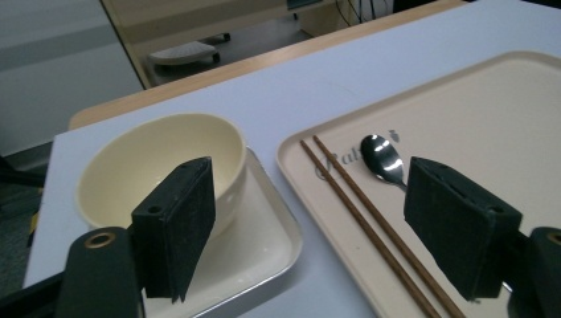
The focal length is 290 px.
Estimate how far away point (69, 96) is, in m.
1.202
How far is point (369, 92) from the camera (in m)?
0.362
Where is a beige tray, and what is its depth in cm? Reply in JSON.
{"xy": [475, 121], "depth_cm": 29.8}
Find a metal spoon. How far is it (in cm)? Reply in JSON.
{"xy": [380, 155], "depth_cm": 25.4}
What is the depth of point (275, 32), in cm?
207.0
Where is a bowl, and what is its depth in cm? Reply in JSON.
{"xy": [184, 137], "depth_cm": 25.4}
